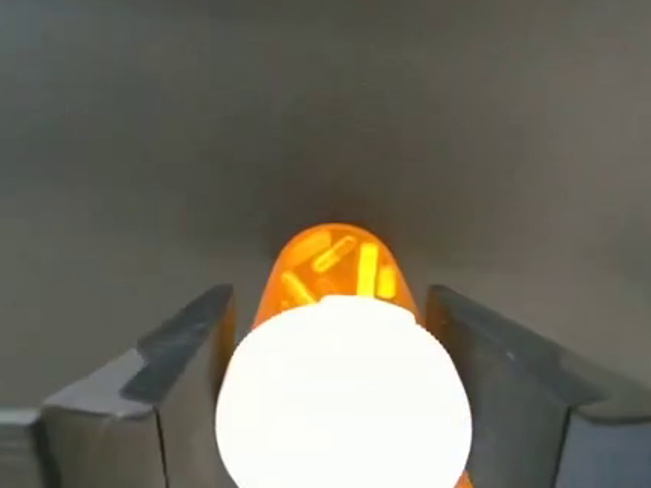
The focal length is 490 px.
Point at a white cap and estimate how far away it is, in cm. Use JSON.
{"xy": [344, 411], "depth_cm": 8.8}
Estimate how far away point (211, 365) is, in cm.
8.4
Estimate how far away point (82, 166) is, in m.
0.147
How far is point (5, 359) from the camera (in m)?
0.171
